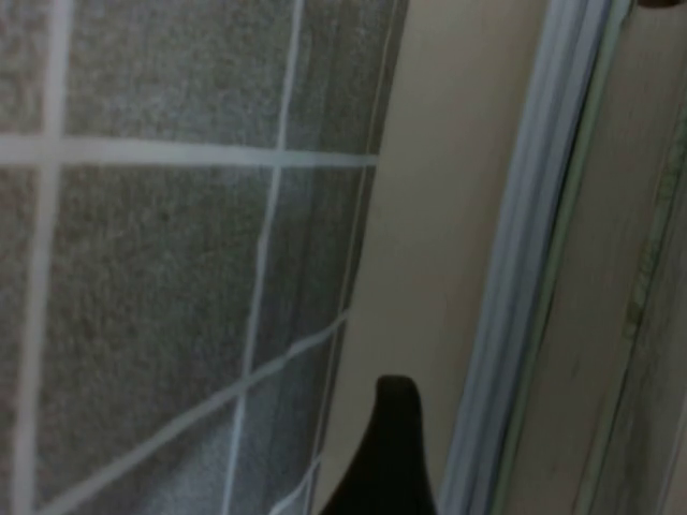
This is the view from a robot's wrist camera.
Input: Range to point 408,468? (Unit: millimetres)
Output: ~81 millimetres
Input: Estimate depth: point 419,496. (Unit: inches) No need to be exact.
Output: ~3 inches
